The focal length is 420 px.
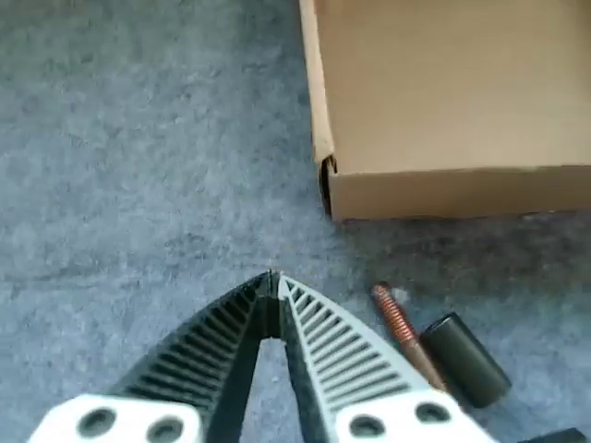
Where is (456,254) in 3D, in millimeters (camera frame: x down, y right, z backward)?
(16, 72, -179)

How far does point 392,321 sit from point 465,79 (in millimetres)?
117

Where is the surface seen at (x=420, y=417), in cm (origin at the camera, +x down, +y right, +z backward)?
(3.5, 2.3, -7.3)

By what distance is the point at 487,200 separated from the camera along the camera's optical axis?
163mm

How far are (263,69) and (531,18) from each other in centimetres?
13.2

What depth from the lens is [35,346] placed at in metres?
0.184

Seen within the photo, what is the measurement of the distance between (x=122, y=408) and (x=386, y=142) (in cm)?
15.6

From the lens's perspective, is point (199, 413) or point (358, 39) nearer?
point (199, 413)

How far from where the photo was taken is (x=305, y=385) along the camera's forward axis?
0.088 meters

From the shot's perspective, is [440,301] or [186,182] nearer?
[440,301]

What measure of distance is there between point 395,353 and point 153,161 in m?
0.156

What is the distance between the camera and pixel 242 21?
0.226 meters

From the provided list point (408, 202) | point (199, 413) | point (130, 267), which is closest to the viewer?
point (199, 413)

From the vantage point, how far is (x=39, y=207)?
204 mm

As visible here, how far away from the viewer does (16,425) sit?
175 mm

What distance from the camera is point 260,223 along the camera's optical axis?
0.190m

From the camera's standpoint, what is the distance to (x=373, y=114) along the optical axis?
0.643 feet

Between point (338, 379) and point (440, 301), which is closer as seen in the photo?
point (338, 379)

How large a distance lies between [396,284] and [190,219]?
0.316 feet

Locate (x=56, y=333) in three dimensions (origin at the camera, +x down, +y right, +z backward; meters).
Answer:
(0.051, -0.101, -0.185)

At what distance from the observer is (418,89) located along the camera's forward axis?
0.648 feet

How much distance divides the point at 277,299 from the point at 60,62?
19.7cm

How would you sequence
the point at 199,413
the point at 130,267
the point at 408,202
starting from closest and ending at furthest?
the point at 199,413
the point at 408,202
the point at 130,267
